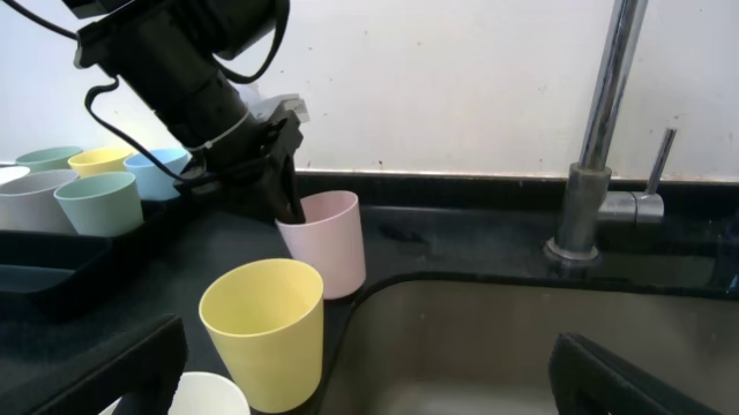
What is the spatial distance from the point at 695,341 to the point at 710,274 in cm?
10.6

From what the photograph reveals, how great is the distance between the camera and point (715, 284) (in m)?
0.36

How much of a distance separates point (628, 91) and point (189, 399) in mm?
500

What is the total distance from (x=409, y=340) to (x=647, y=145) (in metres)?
0.37

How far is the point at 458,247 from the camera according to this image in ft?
1.42

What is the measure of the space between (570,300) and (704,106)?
277 millimetres

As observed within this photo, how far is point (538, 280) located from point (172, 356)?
0.35m

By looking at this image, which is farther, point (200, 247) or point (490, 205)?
point (490, 205)

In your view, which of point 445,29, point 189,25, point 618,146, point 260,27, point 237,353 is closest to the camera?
point 237,353

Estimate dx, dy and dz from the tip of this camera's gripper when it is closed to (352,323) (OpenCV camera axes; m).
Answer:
(-0.014, 0.065, 0.239)

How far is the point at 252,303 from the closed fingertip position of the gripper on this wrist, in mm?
196

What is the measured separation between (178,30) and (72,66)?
41.7cm

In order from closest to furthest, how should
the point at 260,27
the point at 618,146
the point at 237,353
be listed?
the point at 237,353
the point at 260,27
the point at 618,146

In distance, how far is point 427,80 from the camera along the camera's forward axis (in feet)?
1.47

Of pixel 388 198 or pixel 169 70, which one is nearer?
pixel 169 70

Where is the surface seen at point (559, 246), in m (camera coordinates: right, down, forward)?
(0.204, 0.037, 0.401)

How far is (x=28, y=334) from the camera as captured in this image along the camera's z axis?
33.9 centimetres

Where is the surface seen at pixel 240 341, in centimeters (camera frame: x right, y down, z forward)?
(-7.2, 7.4, 21.4)

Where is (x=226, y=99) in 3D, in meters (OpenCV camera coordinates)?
(-0.100, -0.079, 0.268)

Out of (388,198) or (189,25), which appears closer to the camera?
(189,25)

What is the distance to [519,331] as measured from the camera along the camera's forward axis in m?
0.32

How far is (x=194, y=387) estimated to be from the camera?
0.591 feet

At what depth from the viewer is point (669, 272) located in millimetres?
374

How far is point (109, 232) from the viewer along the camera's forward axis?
41.2cm

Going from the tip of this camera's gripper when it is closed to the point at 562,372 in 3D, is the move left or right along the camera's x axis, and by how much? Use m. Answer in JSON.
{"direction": "right", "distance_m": 0.048}

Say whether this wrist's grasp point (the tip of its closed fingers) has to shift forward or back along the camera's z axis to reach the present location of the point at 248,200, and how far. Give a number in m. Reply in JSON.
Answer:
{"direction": "forward", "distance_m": 0.196}

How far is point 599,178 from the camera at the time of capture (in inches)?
14.00
